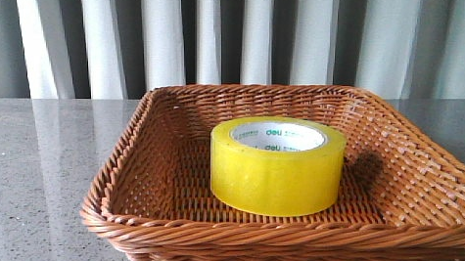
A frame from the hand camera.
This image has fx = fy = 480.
> Depth of the tape from the viewer (inches)? Number only.
14.3
> Hey, how wide's the tape (inches)? Number only.
4.2
